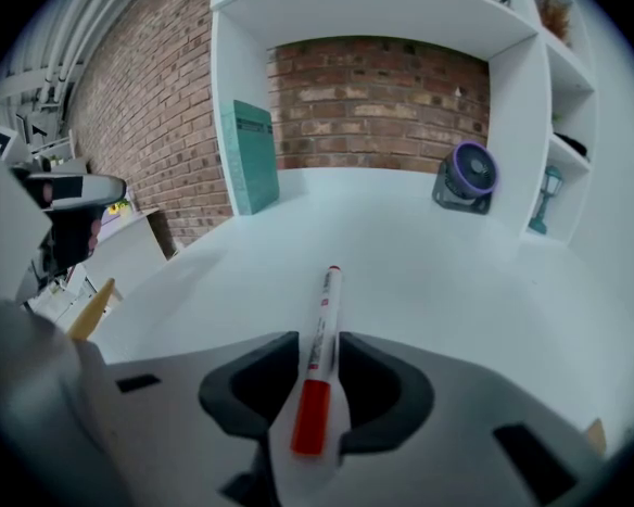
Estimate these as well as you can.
Less than 52 cm from the camera: is that where the teal book at <251, 153> is? Answer yes or no.
Yes.

I'm checking: point <246, 228> further than 20 cm from the camera? Answer yes or no.
Yes.

Tell me the distance from the viewpoint to point <264, 210>.
Around 39.0 cm.

what's the real distance point <328, 182> to the teal book at <251, 153>
Around 25.6 cm.

point <315, 230> vs point <328, 182>, which is further away
Point <328, 182>.

